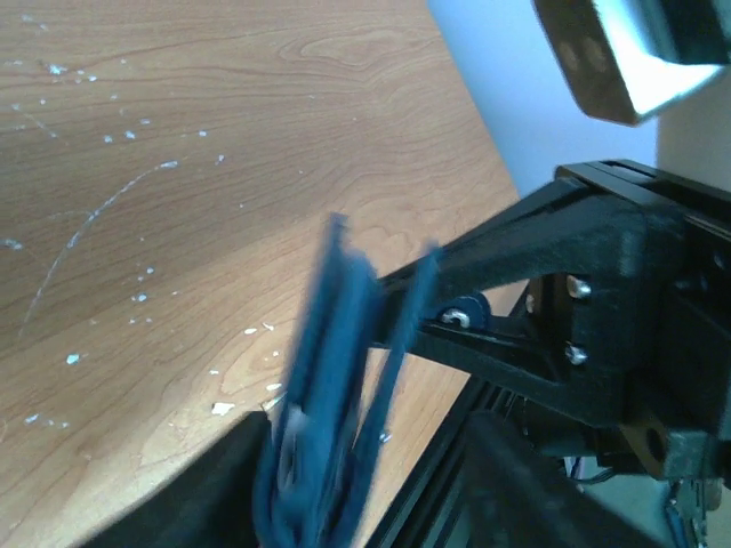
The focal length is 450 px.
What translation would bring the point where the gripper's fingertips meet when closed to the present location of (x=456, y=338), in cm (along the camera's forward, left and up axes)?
(4.7, -2.9, 1.5)

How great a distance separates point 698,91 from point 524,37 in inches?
22.17

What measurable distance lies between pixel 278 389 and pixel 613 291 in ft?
0.65

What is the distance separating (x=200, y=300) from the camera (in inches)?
9.63

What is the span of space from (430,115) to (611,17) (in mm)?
408

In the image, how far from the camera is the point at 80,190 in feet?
0.71

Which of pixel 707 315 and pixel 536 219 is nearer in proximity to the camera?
pixel 707 315

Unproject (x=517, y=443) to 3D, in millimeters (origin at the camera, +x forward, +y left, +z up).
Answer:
(76, -27, -29)

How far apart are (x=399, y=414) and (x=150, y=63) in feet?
0.93

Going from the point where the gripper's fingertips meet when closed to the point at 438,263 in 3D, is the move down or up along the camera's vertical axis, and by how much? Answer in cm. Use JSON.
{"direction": "up", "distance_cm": 3.9}

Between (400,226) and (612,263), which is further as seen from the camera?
(400,226)

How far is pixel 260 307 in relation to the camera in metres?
0.27

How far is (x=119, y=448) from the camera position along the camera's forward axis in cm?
19.8

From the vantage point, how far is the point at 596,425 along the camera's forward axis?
132 millimetres

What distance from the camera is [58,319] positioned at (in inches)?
7.69

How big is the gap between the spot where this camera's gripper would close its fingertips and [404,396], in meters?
0.25

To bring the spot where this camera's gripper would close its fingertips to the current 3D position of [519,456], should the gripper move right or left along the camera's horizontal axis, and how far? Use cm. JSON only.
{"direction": "right", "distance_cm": 2.4}

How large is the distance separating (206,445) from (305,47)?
316 mm

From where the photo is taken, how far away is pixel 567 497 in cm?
5.9

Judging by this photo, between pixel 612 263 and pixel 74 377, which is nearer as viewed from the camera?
pixel 612 263

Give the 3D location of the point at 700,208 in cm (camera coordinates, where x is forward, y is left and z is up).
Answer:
(11.6, -8.9, 1.8)

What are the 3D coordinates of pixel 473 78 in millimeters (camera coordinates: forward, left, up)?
(634, -159, 282)

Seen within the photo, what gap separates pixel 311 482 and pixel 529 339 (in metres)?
0.09

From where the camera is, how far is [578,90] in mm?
134

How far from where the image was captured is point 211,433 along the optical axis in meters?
0.23

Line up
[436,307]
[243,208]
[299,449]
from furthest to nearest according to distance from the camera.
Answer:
[243,208]
[436,307]
[299,449]

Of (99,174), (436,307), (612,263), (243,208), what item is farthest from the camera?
(243,208)
